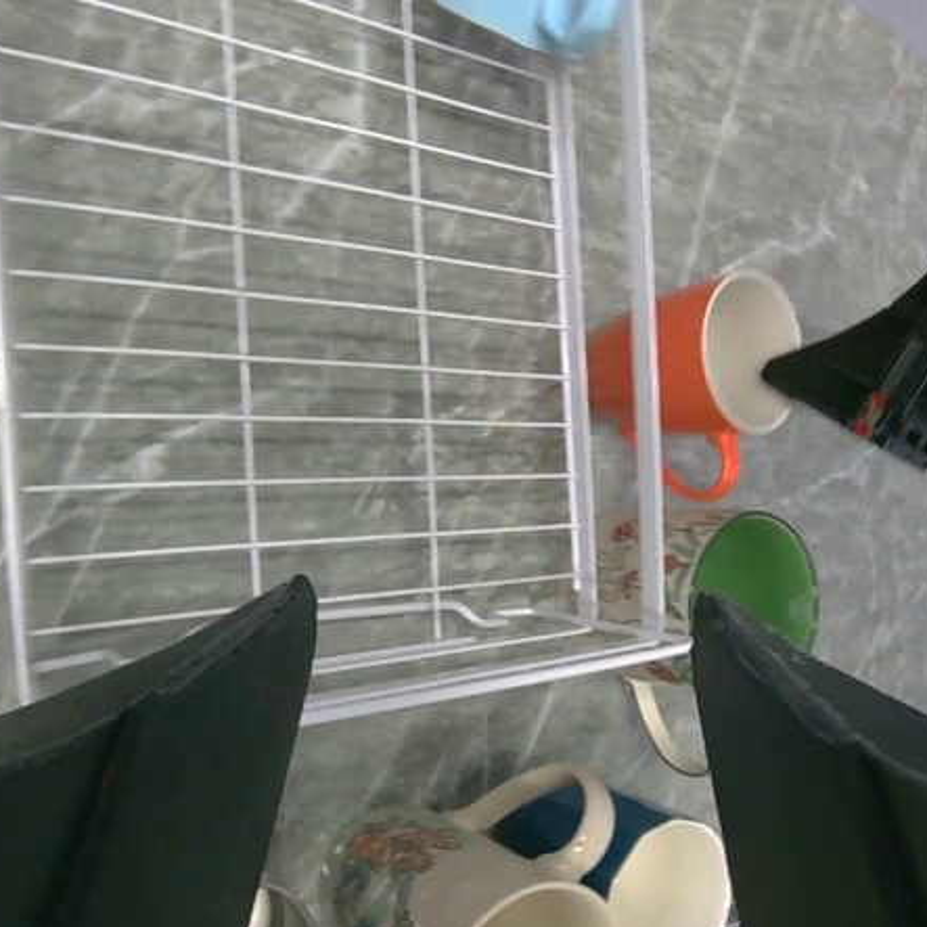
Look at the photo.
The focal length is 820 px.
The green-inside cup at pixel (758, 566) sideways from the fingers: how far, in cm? right by 13.1 cm
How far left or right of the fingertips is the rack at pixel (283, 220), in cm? left by 12.0 cm
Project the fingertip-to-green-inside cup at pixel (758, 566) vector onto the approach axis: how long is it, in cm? 19.2 cm
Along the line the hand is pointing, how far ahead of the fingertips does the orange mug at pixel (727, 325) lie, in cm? 27.2 cm
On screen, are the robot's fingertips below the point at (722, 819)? no
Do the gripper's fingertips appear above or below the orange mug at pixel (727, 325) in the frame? below
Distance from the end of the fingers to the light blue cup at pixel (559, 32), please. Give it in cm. 30.1 cm
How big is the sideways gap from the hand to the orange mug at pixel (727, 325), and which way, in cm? right by 10.5 cm
